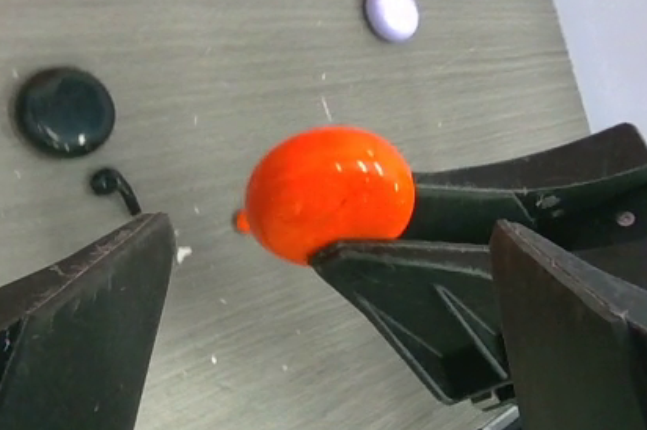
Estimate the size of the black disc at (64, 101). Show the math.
True size ≈ 4.6 cm
Endpoints: (64, 68), (64, 157)
Size in pixels = 157 − 68 = 89 px
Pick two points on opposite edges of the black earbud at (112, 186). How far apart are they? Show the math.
True size ≈ 2.6 cm
Endpoints: (93, 175), (137, 200)
Size in pixels = √((137 − 93)² + (200 − 175)²) = 51 px
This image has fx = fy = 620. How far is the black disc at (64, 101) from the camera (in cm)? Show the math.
Distance from the camera = focal length × true size / size in pixels = 620 × 4.6 / 89 = 32.0 cm
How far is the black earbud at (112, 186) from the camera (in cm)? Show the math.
Distance from the camera = focal length × true size / size in pixels = 620 × 2.6 / 51 = 31.6 cm
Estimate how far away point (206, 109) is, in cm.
38.3
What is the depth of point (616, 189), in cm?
21.2
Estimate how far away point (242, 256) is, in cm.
37.7
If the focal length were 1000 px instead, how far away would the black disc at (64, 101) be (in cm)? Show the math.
Distance from the camera = focal length × true size / size in pixels = 1000 × 4.6 / 89 = 51.7 cm
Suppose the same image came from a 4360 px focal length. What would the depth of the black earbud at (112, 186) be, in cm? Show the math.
Distance from the camera = focal length × true size / size in pixels = 4360 × 2.6 / 51 = 222.3 cm
